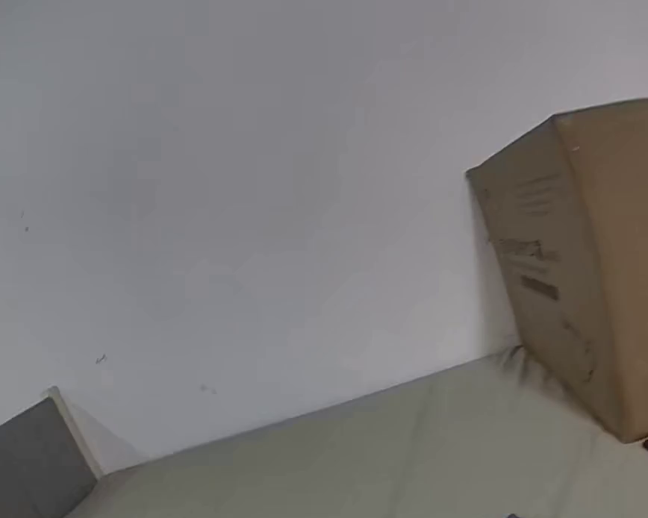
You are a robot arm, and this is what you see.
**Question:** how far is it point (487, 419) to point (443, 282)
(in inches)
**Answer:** They're about 17.6 in apart.

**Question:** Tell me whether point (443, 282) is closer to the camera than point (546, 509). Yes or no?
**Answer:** No.

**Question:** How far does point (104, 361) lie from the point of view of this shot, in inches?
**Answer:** About 49.9 in from the camera.

